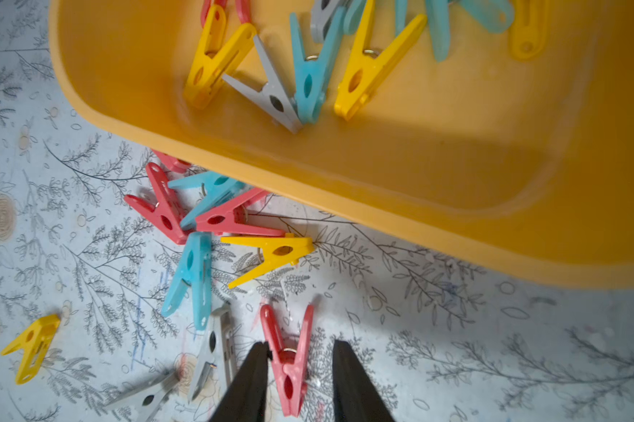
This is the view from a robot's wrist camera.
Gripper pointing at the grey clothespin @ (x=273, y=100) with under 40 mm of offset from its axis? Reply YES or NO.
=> NO
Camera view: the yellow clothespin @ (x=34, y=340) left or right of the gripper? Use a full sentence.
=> Aligning the TCP with the yellow clothespin @ (x=34, y=340) requires a shift to the left.
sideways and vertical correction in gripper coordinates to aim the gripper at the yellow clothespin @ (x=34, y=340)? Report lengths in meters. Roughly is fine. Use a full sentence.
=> Aligning the claw with the yellow clothespin @ (x=34, y=340) in gripper coordinates takes 0.20 m to the left and 0.07 m down.
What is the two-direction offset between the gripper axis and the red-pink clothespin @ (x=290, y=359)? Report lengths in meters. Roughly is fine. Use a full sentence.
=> In the gripper's own frame, pointing the fingers straight at the red-pink clothespin @ (x=290, y=359) calls for a shift of 0.01 m to the left and 0.05 m down.
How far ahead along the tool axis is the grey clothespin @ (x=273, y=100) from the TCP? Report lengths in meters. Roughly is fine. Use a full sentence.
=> Moving straight along its axis, the tool tip reaches the level of the grey clothespin @ (x=273, y=100) after 0.09 m.
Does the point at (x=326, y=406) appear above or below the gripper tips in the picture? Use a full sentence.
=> In the picture, the point at (x=326, y=406) is below the gripper tips.
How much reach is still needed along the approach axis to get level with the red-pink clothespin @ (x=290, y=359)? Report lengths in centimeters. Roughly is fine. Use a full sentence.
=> The remaining forward travel before the fingers are even with the red-pink clothespin @ (x=290, y=359) is 3 cm.
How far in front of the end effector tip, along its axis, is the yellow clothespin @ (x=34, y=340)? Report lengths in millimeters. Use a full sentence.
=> Along where the gripper points, the separation between its tips and the yellow clothespin @ (x=34, y=340) is 62 mm.
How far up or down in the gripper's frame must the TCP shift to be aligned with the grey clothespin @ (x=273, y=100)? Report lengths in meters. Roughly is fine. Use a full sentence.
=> For the arm to point straight at the grey clothespin @ (x=273, y=100), its up/down shift in the gripper's own frame is 0.08 m up.
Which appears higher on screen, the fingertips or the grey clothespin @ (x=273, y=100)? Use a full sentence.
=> The grey clothespin @ (x=273, y=100) is higher in the shot.
